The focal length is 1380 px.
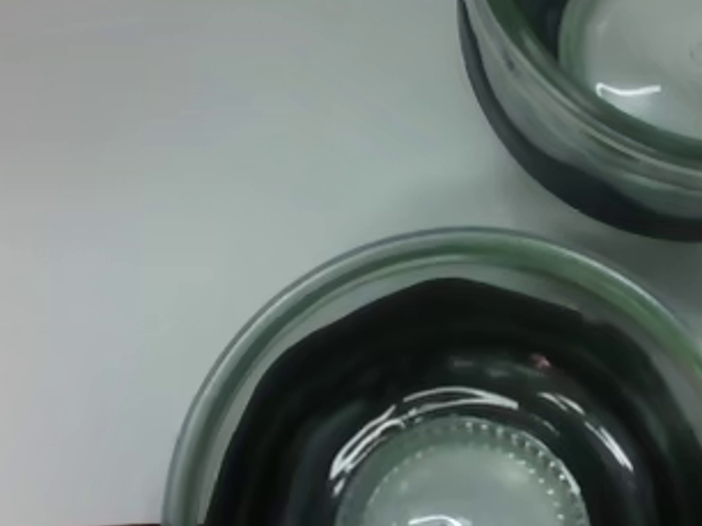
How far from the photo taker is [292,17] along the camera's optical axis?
0.785 ft

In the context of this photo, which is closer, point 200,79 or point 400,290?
point 400,290

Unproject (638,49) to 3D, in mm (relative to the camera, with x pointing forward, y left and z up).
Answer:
(233, -48, 36)

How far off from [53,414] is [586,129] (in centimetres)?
9.8

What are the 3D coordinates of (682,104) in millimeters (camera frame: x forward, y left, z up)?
(230, -55, 26)

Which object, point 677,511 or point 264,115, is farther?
point 264,115

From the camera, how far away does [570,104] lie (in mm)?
183

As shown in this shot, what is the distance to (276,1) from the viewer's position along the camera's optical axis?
0.787 ft

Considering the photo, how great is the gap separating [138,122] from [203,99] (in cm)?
1.1

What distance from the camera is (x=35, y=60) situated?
9.43 inches

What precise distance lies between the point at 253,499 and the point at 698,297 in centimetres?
8.0

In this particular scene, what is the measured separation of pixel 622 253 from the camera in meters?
0.227

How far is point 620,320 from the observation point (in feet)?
0.622

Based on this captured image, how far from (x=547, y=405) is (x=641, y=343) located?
0.067 feet

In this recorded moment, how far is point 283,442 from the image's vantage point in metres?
0.201

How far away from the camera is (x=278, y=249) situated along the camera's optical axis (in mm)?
229

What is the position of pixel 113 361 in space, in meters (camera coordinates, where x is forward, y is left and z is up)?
(0.226, 0.038, -0.016)

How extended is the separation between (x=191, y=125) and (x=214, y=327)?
35 millimetres

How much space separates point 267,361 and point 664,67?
87 millimetres

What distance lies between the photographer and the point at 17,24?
0.791 ft
